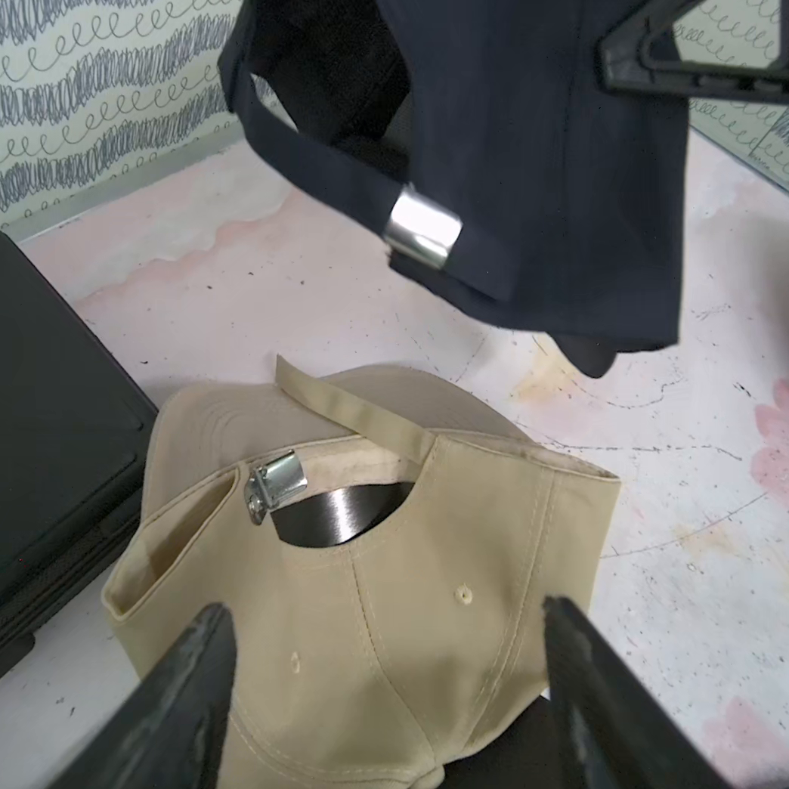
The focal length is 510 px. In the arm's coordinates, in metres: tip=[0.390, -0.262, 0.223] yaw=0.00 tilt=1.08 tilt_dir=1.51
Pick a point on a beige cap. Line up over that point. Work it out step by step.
Beige cap: at (498, 529)
Spot straight below the gripper: (349, 683)
Gap right in the image ≈ 0.068 m
Gap up in the image ≈ 0.058 m
Image right, in the arm's axes = (cos(yaw), sin(yaw)) = (cos(0.00), sin(0.00)) = (1.000, 0.000)
Image up, in the arm's axes = (-sin(yaw), cos(yaw)) = (0.000, 1.000)
Move = gap right * image right + gap up * image up = 0.068 * (1.000, 0.000) + 0.058 * (0.000, 1.000) = (0.068, 0.058) m
Goal = tip + move = (0.390, -0.262) + (0.068, 0.058) = (0.458, -0.204) m
Distance to move = sqrt(0.068^2 + 0.058^2) = 0.089 m
Lined up before the move (within 0.02 m)? 0.089 >= 0.02, so no
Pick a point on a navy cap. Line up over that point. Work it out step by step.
Navy cap: at (536, 97)
Spot straight below the gripper: (349, 683)
Gap right in the image ≈ 0.051 m
Gap up in the image ≈ 0.154 m
Image right, in the arm's axes = (cos(yaw), sin(yaw)) = (cos(0.00), sin(0.00)) = (1.000, 0.000)
Image up, in the arm's axes = (-sin(yaw), cos(yaw)) = (0.000, 1.000)
Move = gap right * image right + gap up * image up = 0.051 * (1.000, 0.000) + 0.154 * (0.000, 1.000) = (0.051, 0.154) m
Goal = tip + move = (0.390, -0.262) + (0.051, 0.154) = (0.441, -0.108) m
Distance to move = sqrt(0.051^2 + 0.154^2) = 0.162 m
Lined up before the move (within 0.02 m)? 0.162 >= 0.02, so no
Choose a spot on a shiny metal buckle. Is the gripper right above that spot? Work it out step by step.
Shiny metal buckle: at (423, 225)
Spot straight below the gripper: (349, 683)
Gap right in the image ≈ 0.011 m
Gap up in the image ≈ 0.104 m
Image right, in the arm's axes = (cos(yaw), sin(yaw)) = (cos(0.00), sin(0.00)) = (1.000, 0.000)
Image up, in the arm's axes = (-sin(yaw), cos(yaw)) = (0.000, 1.000)
Move = gap right * image right + gap up * image up = 0.011 * (1.000, 0.000) + 0.104 * (0.000, 1.000) = (0.011, 0.104) m
Goal = tip + move = (0.390, -0.262) + (0.011, 0.104) = (0.401, -0.158) m
Distance to move = sqrt(0.011^2 + 0.104^2) = 0.105 m
Lined up (within 0.02 m)? 0.105 >= 0.02, so no
